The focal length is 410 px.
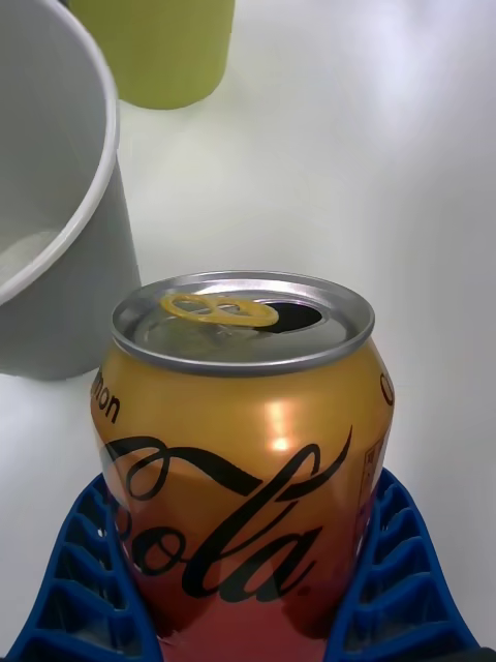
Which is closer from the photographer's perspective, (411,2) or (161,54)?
(161,54)

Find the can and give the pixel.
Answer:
(243, 455)

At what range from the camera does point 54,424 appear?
0.36 meters

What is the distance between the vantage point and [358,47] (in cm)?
52.4

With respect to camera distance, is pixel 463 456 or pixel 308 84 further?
pixel 308 84

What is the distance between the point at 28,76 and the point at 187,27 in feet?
0.65

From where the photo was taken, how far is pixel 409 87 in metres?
0.51

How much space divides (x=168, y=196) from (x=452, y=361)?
13.62 inches

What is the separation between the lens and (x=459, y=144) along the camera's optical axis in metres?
0.50

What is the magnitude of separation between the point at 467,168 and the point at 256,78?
279mm

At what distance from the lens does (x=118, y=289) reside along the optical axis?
10.86 inches

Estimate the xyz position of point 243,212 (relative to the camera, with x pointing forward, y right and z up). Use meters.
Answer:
(0.441, -0.003, 0.131)

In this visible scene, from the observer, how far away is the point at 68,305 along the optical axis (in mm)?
224

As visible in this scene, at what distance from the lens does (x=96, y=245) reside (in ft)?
0.67

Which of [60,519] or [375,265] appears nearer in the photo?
[60,519]

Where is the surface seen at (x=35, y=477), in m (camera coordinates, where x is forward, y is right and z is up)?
(0.349, -0.183, -0.125)

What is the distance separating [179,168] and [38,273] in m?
0.33

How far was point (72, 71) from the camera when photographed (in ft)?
0.71
